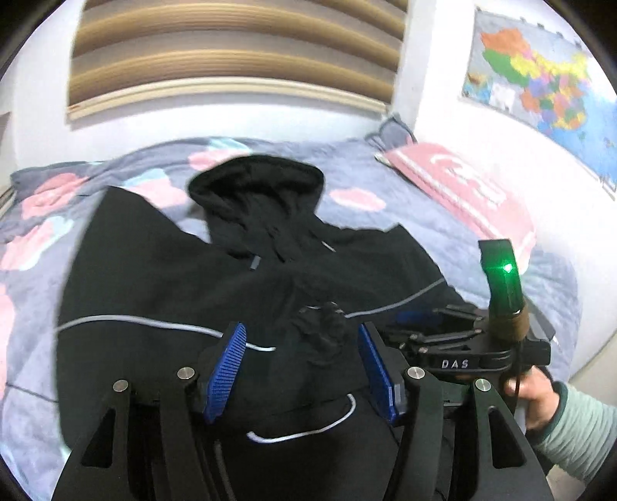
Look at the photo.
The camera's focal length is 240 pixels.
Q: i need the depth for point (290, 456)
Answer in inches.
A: approx. 6.1 in
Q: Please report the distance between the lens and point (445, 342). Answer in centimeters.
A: approx. 16.0 cm
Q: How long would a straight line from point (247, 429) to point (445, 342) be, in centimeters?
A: approx. 18.4 cm
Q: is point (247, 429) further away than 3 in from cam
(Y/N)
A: Y
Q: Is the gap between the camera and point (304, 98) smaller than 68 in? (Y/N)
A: Y
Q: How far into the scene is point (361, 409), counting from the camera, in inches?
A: approx. 7.9 in
